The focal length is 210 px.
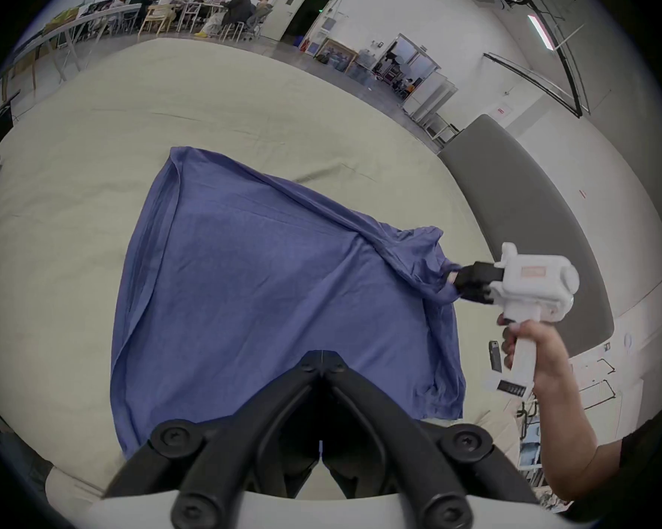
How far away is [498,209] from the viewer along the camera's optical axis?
0.88 metres

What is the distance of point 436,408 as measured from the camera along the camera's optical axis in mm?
279

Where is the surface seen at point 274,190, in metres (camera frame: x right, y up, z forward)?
(-0.088, 0.116, 0.308)

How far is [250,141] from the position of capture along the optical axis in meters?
0.33

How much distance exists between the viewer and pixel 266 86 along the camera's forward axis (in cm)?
48.8

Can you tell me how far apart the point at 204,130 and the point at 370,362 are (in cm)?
47.0

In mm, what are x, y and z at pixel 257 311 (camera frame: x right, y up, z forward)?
(-79, -51, 216)

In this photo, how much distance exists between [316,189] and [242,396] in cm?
32.9

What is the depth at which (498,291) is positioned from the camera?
0.26 m

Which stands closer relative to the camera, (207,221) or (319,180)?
(207,221)

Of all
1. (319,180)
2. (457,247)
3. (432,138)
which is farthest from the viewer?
(432,138)

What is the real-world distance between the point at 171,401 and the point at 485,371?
0.66m

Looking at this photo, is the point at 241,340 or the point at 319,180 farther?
the point at 319,180

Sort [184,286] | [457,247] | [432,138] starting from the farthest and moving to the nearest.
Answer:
[432,138] → [457,247] → [184,286]

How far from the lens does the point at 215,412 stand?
0.15m

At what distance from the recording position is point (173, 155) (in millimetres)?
233

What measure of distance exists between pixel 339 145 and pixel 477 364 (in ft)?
2.20

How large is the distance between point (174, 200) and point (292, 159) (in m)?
0.23

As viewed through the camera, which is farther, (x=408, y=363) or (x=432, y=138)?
(x=432, y=138)

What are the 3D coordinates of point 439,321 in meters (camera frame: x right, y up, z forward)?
(0.197, -0.104, 0.346)

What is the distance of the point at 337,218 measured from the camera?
34.6cm

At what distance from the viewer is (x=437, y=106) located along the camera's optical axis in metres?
4.68

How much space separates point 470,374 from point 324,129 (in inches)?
28.36
